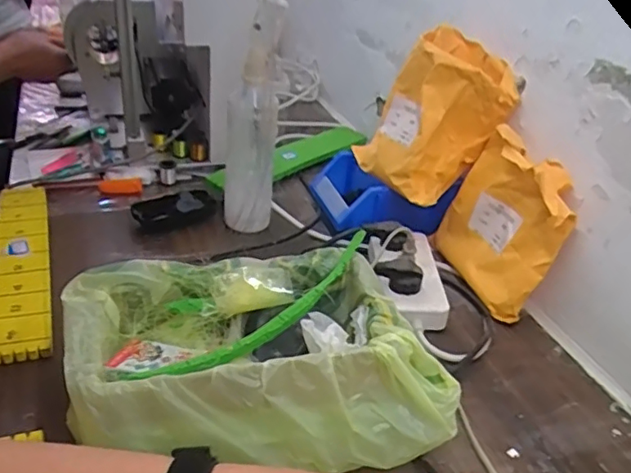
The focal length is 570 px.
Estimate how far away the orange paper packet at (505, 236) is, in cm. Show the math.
Edges: (556, 161), (475, 293)
Real size ~ 17.9 cm
Apparent size = sqrt((556 - 475)**2 + (293 - 161)**2) = 155 px
Depth = focal length * real size / apparent size = 570 * 17.9 / 155 = 65.8 cm
